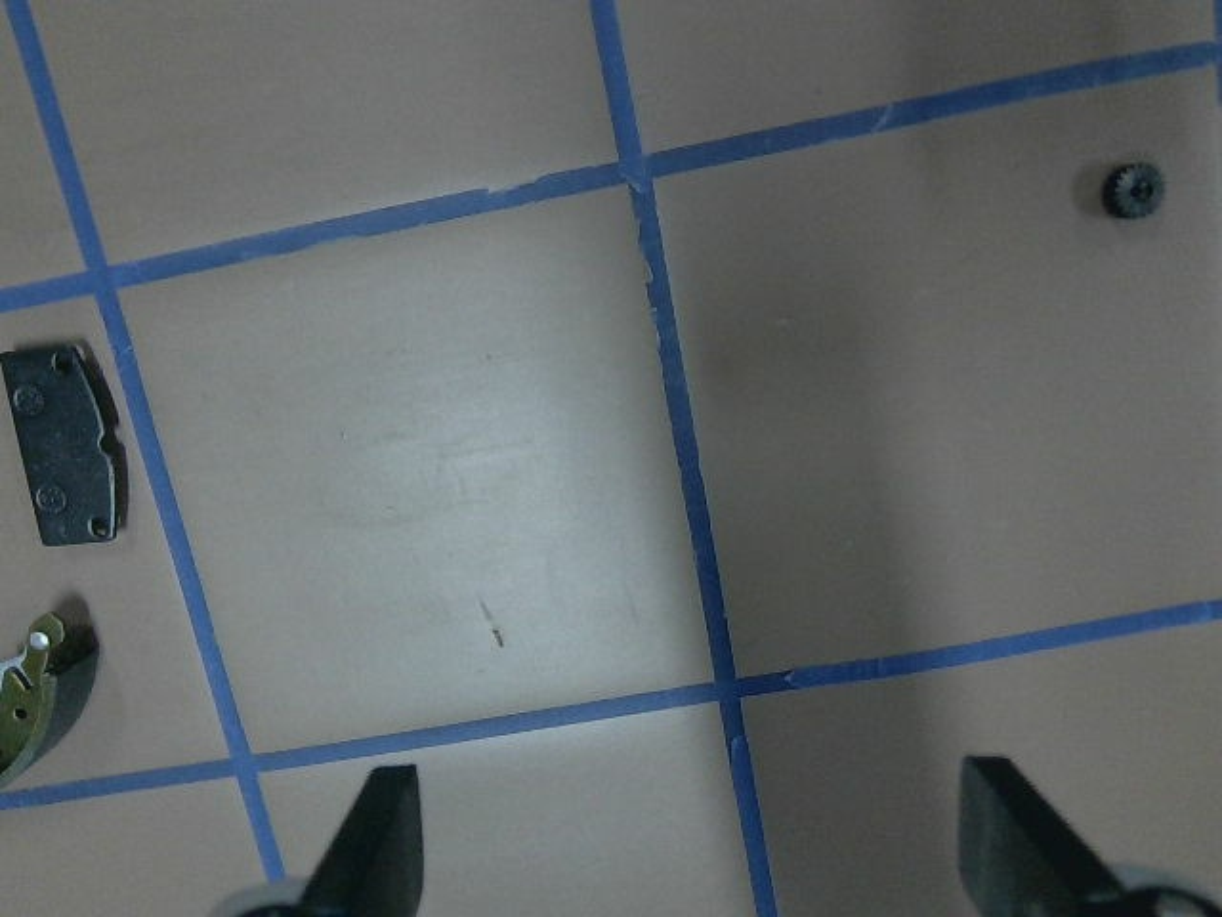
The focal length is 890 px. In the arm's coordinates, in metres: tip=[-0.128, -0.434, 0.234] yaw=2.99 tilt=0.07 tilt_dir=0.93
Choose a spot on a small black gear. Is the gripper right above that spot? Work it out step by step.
Small black gear: pixel (1135, 186)
Going straight down, the gripper lands at: (664, 493)
Error right in the picture ≈ 0.196 m
Error up in the picture ≈ 0.128 m
Picture right, in the arm's axes = (cos(yaw), sin(yaw)) = (cos(2.99), sin(2.99)) = (-0.989, 0.151)
Picture up, in the arm's axes = (-sin(yaw), cos(yaw)) = (-0.151, -0.989)
Move = error right * picture right + error up * picture up = 0.196 * (-0.989, 0.151) + 0.128 * (-0.151, -0.989) = (-0.213, -0.097) m
New position = tip + move = (-0.128, -0.434) + (-0.213, -0.097) = (-0.341, -0.531) m
Length of the move = sqrt((-0.213)^2 + (-0.097)^2) = 0.234 m
Lined up (within 0.02 m)? 0.234 >= 0.02, so no
